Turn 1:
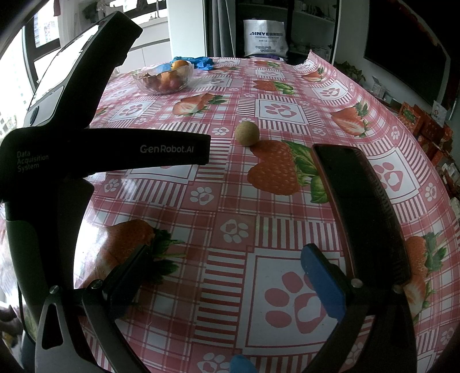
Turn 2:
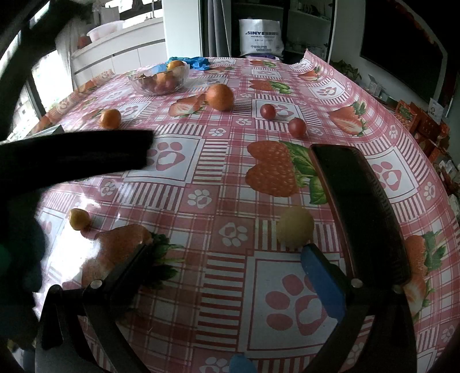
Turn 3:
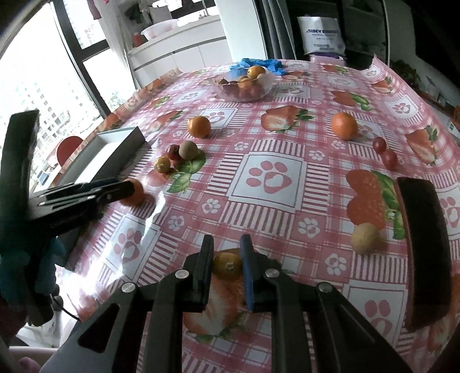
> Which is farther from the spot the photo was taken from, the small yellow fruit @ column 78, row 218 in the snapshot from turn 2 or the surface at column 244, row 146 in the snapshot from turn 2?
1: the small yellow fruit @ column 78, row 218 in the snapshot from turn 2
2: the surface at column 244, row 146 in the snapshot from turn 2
2
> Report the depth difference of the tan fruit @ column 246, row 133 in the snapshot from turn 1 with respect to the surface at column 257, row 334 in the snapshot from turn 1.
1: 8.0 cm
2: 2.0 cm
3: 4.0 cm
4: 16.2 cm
1
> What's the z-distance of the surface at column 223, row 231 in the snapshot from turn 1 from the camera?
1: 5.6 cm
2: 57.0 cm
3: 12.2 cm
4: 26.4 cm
3
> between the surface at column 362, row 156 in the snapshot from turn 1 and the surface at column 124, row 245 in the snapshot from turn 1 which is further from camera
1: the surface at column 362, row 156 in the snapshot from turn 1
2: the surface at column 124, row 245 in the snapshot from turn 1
1
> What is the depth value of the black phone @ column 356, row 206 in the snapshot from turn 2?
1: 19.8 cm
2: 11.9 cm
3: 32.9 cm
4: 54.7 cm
2
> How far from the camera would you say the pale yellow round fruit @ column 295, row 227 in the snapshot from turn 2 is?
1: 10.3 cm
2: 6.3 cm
1
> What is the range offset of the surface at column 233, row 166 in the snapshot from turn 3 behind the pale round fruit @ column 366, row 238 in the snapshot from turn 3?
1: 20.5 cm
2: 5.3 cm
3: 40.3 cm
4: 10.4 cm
4
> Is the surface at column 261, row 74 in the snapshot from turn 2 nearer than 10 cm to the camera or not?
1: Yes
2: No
2
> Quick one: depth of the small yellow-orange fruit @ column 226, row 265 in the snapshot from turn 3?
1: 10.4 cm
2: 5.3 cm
1
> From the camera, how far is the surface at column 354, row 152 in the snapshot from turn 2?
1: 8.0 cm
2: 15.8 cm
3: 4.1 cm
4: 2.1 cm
2
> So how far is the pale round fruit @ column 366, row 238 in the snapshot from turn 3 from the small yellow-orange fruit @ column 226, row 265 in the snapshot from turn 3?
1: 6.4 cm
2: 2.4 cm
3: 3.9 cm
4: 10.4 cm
4
